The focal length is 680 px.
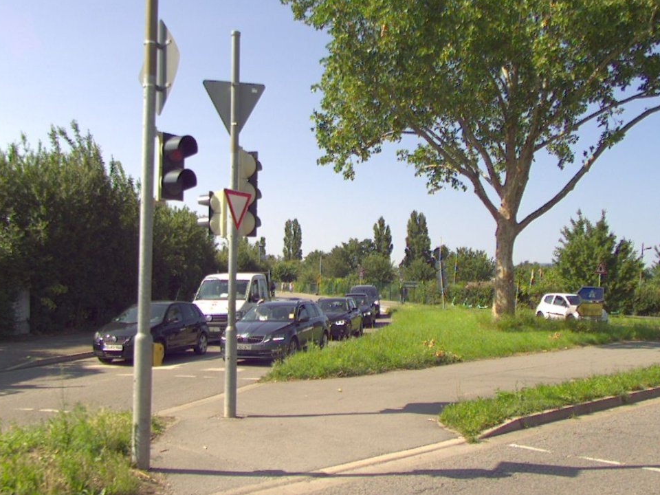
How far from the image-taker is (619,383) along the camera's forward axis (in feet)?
34.9

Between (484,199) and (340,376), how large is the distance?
11.5m

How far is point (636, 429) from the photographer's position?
8.32m

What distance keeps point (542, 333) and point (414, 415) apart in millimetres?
13057

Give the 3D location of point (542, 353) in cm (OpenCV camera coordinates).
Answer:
(531, 258, 1746)

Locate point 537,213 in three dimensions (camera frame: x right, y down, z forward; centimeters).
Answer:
(672, -103, 2303)

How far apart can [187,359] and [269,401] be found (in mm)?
7769

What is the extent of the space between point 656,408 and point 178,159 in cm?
770

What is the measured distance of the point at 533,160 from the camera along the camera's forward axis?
930 inches

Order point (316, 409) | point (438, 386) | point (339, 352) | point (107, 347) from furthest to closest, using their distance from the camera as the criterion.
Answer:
point (107, 347) → point (339, 352) → point (438, 386) → point (316, 409)

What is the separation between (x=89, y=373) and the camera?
562 inches

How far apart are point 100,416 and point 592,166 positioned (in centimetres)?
1898

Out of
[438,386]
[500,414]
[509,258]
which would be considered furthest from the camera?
[509,258]

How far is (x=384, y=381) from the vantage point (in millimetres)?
12142

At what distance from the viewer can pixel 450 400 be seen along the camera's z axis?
32.6ft

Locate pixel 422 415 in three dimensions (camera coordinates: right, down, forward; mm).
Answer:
(1191, 2113, 8859)

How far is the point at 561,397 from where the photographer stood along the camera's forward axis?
9.51 meters

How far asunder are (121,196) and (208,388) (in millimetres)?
14527

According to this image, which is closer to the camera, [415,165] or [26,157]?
[26,157]

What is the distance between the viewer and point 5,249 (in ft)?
62.9

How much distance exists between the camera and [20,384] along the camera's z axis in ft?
40.7

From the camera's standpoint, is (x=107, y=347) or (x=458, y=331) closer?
(x=107, y=347)

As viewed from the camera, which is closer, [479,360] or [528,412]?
[528,412]
